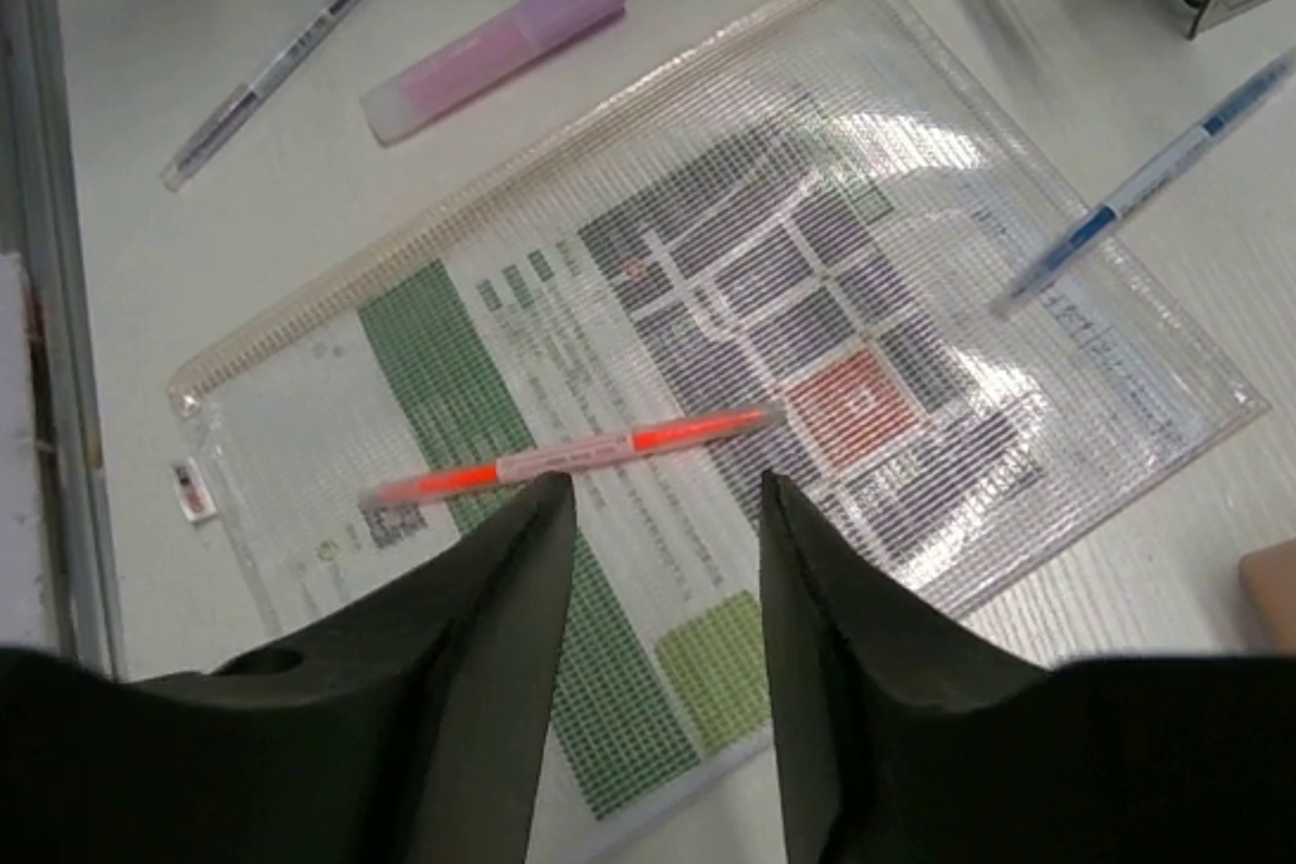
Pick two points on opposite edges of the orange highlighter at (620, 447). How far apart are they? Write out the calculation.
True span ≈ 15.4 cm
Endpoints: (361, 500), (782, 414)
Apparent span = sqrt((782 - 361)^2 + (500 - 414)^2) = 430 px
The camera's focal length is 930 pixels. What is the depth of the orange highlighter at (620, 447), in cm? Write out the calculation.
Depth = focal length * true span / apparent span = 930 * 15.4 / 430 = 33.3 cm
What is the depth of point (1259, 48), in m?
0.347
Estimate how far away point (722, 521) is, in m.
0.317
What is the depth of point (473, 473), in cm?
32.9
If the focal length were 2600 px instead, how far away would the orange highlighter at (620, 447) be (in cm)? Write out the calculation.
Depth = focal length * true span / apparent span = 2600 * 15.4 / 430 = 93.1 cm
